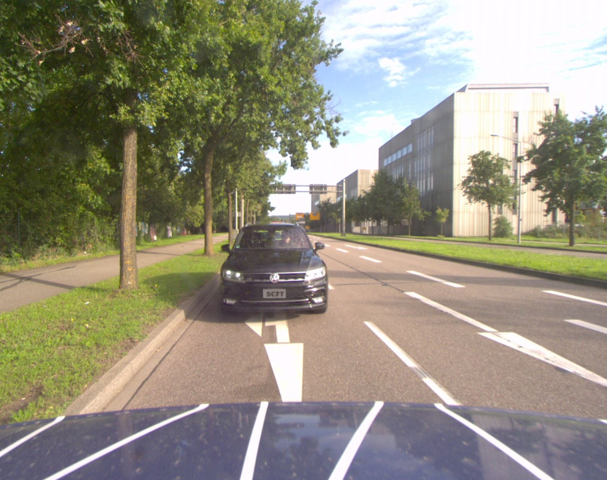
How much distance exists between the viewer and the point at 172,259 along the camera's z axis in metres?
15.4

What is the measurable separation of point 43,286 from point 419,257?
1550 centimetres

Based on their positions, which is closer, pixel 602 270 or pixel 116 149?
pixel 116 149

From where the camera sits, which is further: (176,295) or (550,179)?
(550,179)

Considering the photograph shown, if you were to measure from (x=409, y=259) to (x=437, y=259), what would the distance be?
128 centimetres

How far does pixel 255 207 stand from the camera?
65.6 metres

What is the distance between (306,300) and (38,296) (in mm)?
6211

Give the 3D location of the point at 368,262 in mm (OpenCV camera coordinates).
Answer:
(2783, 976, 15766)

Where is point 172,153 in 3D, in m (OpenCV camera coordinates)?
(-4.77, -3.11, 11.71)

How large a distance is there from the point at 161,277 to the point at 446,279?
8.77m

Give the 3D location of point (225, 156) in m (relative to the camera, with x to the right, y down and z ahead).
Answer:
(-4.40, -4.54, 18.06)

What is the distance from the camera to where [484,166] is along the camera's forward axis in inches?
1473

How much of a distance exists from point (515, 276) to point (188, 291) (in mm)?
9823

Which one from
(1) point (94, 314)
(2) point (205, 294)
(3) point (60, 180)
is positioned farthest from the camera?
(3) point (60, 180)

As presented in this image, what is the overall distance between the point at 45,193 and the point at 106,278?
4.80 m

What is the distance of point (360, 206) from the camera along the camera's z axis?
77.5m

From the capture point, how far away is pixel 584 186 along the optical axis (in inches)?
1007

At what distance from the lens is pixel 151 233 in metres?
29.8

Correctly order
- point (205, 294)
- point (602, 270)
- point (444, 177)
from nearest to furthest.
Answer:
point (205, 294)
point (602, 270)
point (444, 177)

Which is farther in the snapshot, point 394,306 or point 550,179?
point 550,179

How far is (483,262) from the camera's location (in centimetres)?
1337

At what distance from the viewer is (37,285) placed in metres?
8.08

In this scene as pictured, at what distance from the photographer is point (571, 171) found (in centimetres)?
2825
